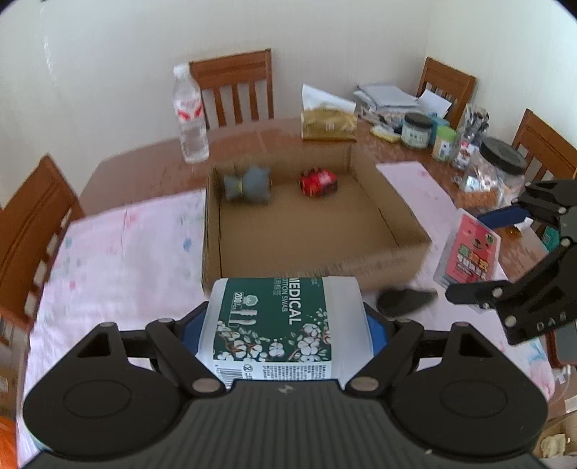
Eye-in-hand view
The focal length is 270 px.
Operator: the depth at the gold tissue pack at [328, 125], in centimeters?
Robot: 56.4 centimeters
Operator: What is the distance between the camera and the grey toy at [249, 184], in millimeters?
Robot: 396 millimeters
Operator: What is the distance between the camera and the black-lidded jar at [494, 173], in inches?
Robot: 12.6 inches
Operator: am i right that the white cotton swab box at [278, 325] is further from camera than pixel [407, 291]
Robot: No
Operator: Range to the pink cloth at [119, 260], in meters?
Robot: 0.367 meters
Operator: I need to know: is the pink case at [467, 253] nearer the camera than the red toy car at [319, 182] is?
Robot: Yes
